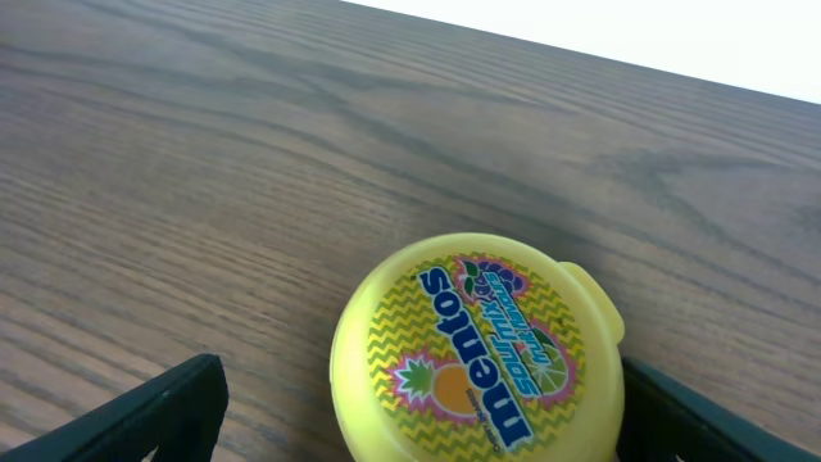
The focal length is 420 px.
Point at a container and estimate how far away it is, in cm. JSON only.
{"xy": [477, 365], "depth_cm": 7.5}
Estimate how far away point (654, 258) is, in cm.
19.4
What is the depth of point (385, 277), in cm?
8.8
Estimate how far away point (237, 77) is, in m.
0.265
